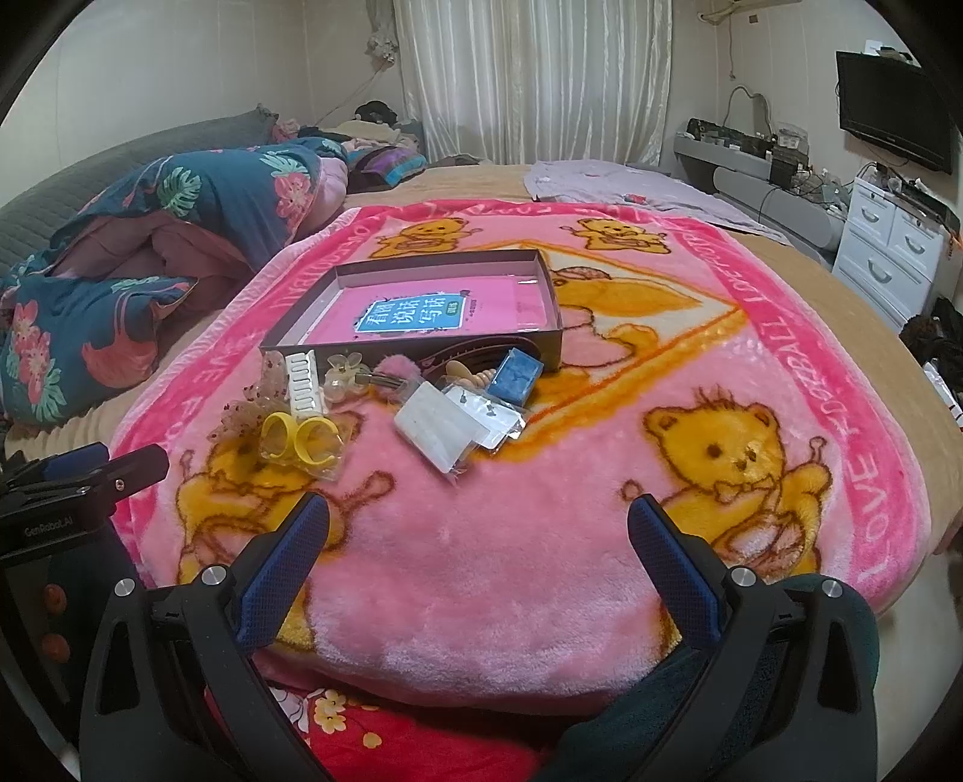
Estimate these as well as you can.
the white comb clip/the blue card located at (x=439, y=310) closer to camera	the white comb clip
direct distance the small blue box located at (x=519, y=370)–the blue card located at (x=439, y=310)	17.2 cm
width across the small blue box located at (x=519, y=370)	3.0 cm
